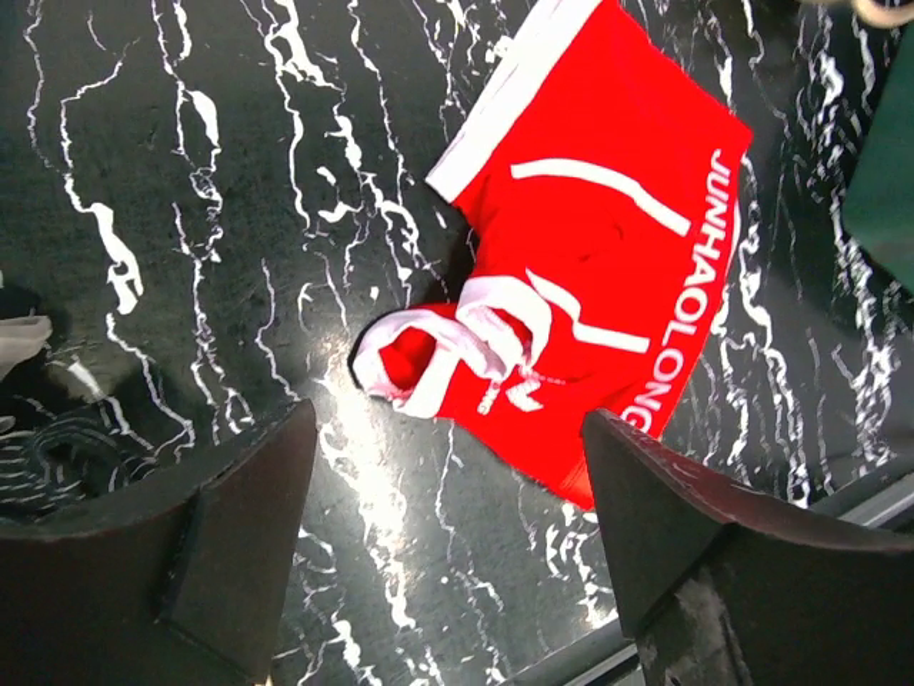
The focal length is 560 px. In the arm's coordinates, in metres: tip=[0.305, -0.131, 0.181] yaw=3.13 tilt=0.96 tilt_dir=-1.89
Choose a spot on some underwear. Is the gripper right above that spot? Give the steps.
Underwear: at (589, 167)
Where the gripper would land: (331, 389)
Error right in the image ≈ 0.159 m
Error up in the image ≈ 0.141 m
Image right, in the arm's axes = (cos(yaw), sin(yaw)) = (cos(3.13), sin(3.13)) = (-1.000, 0.012)
Image up, in the arm's axes = (-sin(yaw), cos(yaw)) = (-0.012, -1.000)
Move = error right × image right + error up × image up = 0.159 × (-1.000, 0.012) + 0.141 × (-0.012, -1.000) = (-0.161, -0.139) m
New position = tip + move = (0.305, -0.131) + (-0.161, -0.139) = (0.144, -0.270) m
Distance to move = √((-0.161)² + (-0.139)²) = 0.213 m
Lined up (within 0.02 m)? 0.213 ≥ 0.02, so no
